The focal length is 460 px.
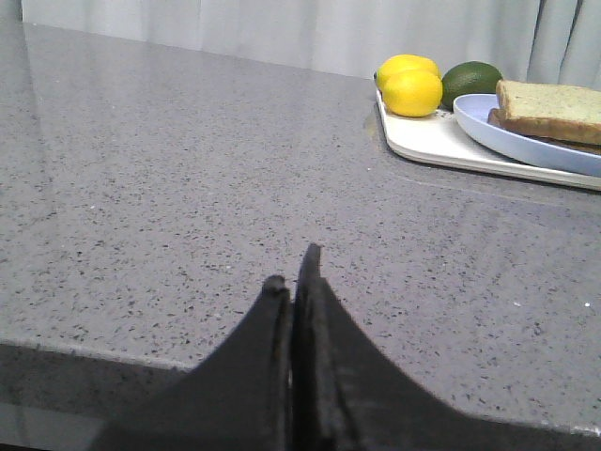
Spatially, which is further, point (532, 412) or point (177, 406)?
point (532, 412)

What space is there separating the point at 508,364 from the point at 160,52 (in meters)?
0.668

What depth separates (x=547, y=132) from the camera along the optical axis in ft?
1.470

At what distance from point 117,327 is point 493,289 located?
20.1 centimetres

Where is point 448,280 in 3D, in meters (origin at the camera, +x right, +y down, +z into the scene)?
(0.085, 0.044, 0.268)

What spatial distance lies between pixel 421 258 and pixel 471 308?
0.047 metres

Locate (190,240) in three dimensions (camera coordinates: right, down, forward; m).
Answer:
(-0.064, 0.021, 0.267)

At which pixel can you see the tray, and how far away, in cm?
(432,140), 50.3 cm

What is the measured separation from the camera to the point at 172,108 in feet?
1.570

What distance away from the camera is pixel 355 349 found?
81mm

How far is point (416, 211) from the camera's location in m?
0.343

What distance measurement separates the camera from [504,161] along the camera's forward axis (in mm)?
462

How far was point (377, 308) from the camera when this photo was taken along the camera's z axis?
0.236 m

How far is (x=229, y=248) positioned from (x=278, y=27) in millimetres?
560

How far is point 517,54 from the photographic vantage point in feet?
2.378

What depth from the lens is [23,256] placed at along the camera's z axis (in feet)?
0.767

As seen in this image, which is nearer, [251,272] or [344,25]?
[251,272]

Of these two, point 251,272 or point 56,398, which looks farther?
point 251,272
